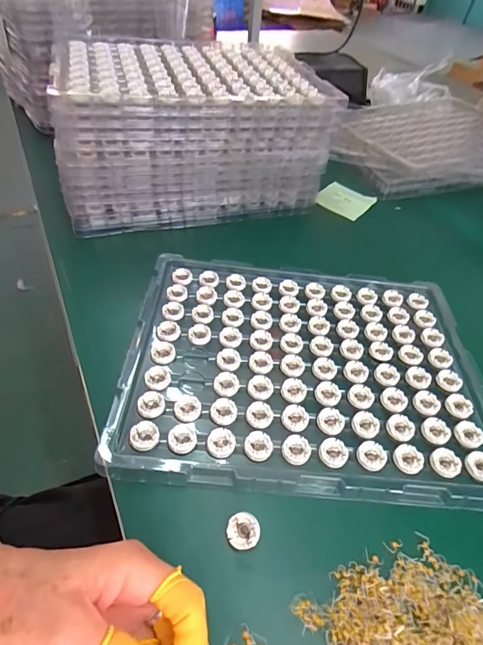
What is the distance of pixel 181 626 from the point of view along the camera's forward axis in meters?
0.196

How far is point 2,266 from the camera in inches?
60.74

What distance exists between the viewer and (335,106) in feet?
1.561

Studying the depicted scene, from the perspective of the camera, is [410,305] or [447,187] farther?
[447,187]

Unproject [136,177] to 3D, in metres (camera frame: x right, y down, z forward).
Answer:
(-0.130, -0.179, 0.454)

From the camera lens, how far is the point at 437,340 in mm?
405

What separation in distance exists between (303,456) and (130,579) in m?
0.154

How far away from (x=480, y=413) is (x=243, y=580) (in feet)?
0.846

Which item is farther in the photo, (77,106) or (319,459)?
(77,106)

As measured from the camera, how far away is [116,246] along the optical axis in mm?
494

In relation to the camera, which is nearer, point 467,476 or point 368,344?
point 467,476

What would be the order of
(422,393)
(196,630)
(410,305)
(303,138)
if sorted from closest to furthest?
(196,630), (422,393), (410,305), (303,138)

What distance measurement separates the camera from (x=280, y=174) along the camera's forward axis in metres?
0.518

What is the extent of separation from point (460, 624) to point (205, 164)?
49.9cm

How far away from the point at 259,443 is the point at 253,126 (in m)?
0.383

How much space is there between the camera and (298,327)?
15.65 inches

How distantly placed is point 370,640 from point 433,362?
25.0 cm

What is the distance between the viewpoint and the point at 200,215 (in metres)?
0.529

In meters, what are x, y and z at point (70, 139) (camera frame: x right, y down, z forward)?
(-0.193, -0.205, 0.413)

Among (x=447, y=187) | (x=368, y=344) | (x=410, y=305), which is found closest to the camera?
(x=368, y=344)

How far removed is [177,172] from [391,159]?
0.382m

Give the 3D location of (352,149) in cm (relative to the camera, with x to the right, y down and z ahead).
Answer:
(19.7, -30.8, 65.6)

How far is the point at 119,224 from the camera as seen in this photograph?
0.488 m
